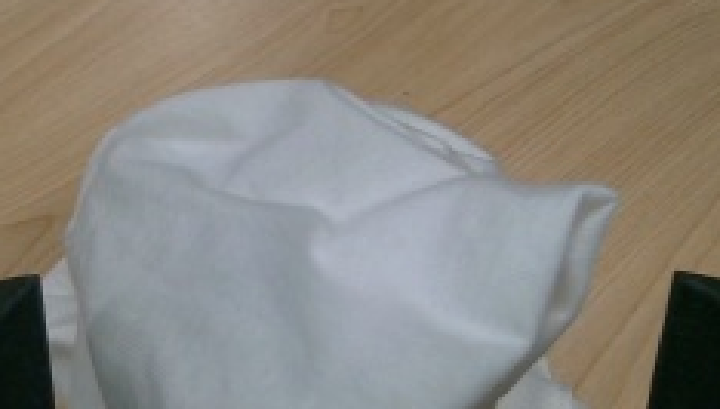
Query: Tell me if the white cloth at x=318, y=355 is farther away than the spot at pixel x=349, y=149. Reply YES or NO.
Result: NO
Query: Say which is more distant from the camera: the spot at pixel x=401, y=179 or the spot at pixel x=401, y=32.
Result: the spot at pixel x=401, y=32
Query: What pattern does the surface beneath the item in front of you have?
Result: Light brown wood grain
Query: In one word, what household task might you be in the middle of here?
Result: Folding
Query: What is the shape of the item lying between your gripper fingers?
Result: It is an irregular, crumpled shape with a rounded top and a flap sticking out to the right.
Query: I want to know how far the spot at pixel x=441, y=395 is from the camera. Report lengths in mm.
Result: 87 mm
